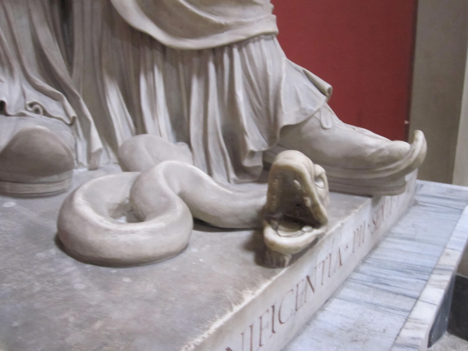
The marble boot at pixel (354, 154) has a depth from the camera of 163 centimetres.
The nearer to the camera, of the surface at (104, 1) and the surface at (236, 233), is the surface at (236, 233).
The surface at (195, 117) is at a depth of 170 centimetres.
Along the camera's viewing axis, the surface at (125, 63) is 178 centimetres out.
The direct distance between the surface at (236, 233) and the marble boot at pixel (354, 154) works out to 39 centimetres.
